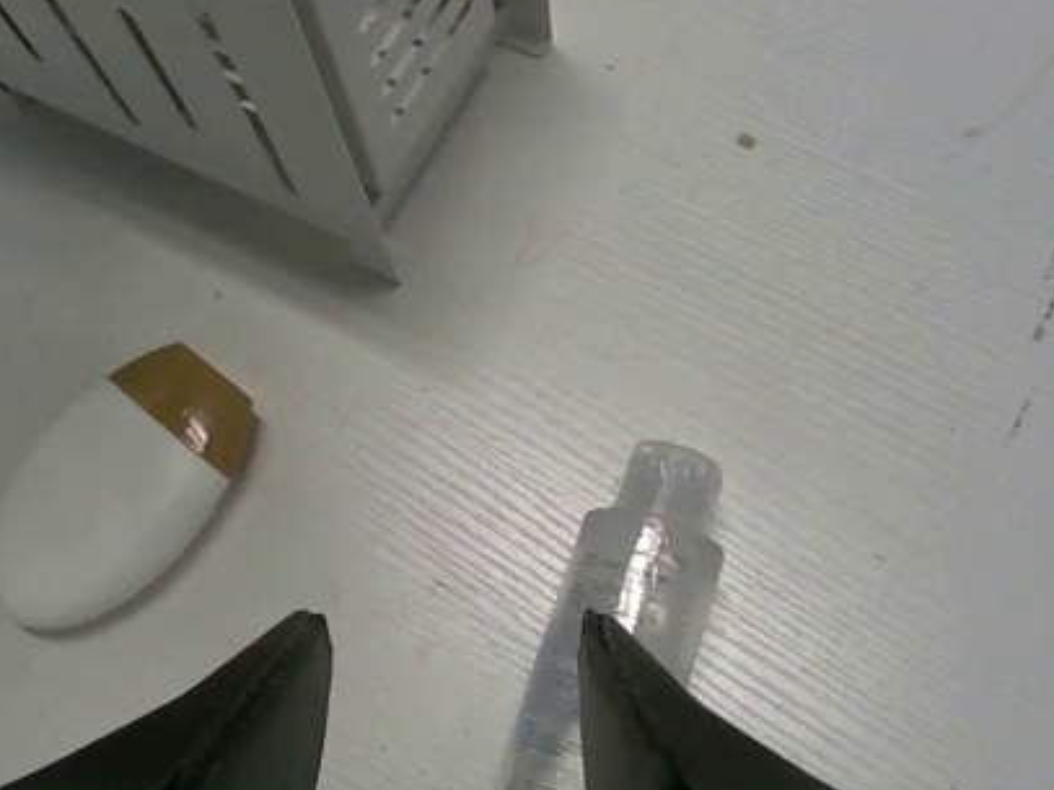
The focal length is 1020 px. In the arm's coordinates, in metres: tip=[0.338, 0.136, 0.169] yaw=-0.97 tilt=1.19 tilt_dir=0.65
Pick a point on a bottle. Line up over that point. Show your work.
Bottle: at (646, 560)
Where the gripper would land: (522, 728)
Offset right in the image: about 0.034 m
Offset up in the image: about 0.044 m
Image right, in the arm's axes = (cos(yaw), sin(yaw)) = (cos(-0.97), sin(-0.97)) = (0.565, -0.825)
Image up, in the arm's axes = (-sin(yaw), cos(yaw)) = (0.825, 0.565)
Move = offset right * image right + offset up * image up = 0.034 * (0.565, -0.825) + 0.044 * (0.825, 0.565) = (0.056, -0.003) m
New position = tip + move = (0.338, 0.136) + (0.056, -0.003) = (0.394, 0.133) m
Length of the move = sqrt(0.056^2 + (-0.003)^2) = 0.056 m
Lined up before the move (within 0.02 m)? 0.056 >= 0.02, so no
